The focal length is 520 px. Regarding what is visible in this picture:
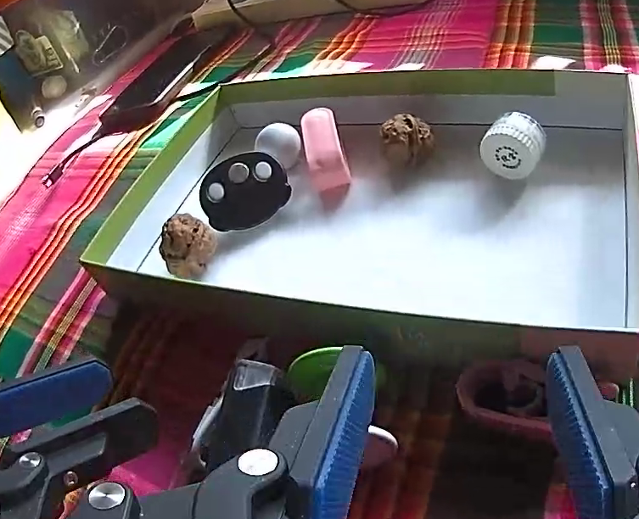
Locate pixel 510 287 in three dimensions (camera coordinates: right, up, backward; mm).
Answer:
(73, -11, -192)

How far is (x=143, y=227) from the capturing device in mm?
274

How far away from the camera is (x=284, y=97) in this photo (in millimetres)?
302

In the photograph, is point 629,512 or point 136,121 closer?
point 629,512

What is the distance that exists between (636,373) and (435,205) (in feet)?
0.389

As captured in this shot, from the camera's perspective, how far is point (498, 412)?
150mm

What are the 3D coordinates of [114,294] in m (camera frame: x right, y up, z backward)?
(-0.105, -0.018, -0.250)

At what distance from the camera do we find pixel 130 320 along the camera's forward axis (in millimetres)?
253

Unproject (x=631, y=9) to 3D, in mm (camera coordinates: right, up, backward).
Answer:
(232, 197, -317)

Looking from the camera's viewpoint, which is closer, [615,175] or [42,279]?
[615,175]

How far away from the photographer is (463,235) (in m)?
0.217

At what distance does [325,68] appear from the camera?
13.99 inches

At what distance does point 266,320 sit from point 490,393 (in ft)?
0.283

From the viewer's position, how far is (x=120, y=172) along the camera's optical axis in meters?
0.362

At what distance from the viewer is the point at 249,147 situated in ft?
1.039

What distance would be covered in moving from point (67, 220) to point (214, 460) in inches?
9.87

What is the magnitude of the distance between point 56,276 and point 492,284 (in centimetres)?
26.1

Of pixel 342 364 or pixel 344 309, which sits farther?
pixel 344 309

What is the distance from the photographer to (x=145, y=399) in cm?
21.8

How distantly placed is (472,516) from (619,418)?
8.0 cm

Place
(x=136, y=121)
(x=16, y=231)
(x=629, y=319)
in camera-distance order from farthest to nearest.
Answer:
(x=136, y=121), (x=16, y=231), (x=629, y=319)

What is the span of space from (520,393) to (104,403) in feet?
0.588

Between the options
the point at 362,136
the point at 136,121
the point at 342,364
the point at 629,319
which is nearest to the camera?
the point at 342,364
